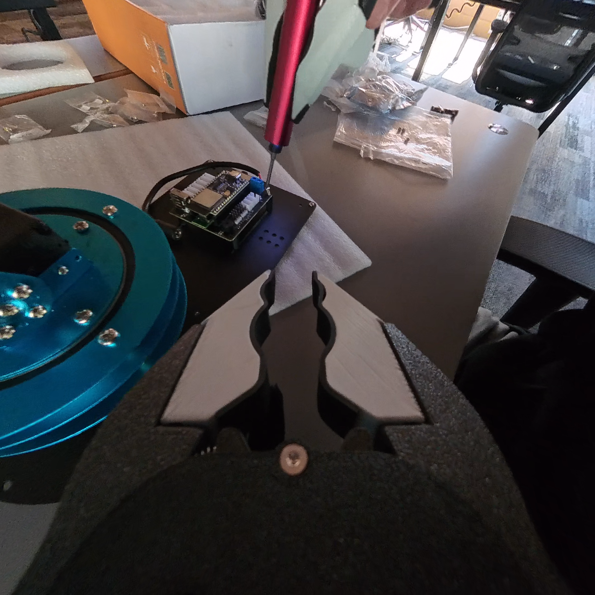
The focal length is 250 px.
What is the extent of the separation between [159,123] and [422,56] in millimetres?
2645

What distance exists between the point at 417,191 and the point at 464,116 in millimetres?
282

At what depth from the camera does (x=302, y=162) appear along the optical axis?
31.4 centimetres

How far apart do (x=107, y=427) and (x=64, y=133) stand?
0.391m

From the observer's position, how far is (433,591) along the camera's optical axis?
37mm

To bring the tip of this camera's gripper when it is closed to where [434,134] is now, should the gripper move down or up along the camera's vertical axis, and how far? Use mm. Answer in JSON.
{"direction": "up", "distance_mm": 239}

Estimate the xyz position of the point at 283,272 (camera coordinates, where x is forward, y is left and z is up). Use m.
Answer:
(0.215, 0.012, 0.021)

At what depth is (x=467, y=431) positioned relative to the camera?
60 millimetres

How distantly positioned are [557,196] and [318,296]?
8.050 ft

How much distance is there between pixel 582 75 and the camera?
1.408 meters

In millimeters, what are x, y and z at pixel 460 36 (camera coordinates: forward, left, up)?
(3674, -2406, 3838)

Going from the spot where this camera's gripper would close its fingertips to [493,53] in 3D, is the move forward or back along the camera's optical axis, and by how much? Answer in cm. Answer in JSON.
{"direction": "forward", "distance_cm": 131.7}

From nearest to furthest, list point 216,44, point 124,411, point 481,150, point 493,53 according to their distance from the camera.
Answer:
point 124,411
point 216,44
point 481,150
point 493,53

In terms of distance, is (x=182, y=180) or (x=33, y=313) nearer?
(x=33, y=313)

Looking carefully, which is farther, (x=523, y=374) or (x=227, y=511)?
(x=523, y=374)

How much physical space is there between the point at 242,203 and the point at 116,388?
16.3cm

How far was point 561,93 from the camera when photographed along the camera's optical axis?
145.3 centimetres

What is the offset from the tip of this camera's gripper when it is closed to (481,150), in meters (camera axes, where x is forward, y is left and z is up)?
(0.233, -0.284, 0.213)

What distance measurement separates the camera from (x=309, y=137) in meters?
0.347

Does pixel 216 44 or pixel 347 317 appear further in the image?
pixel 216 44

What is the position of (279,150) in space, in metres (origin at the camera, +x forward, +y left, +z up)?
(0.197, 0.015, 0.116)

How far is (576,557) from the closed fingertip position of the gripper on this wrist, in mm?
245

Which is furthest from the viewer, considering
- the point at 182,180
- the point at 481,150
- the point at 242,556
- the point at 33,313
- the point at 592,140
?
the point at 592,140

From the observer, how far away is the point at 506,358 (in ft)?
0.919

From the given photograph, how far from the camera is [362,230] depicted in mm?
261

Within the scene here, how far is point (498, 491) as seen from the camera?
5.0 centimetres

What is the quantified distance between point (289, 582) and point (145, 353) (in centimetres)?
9.3
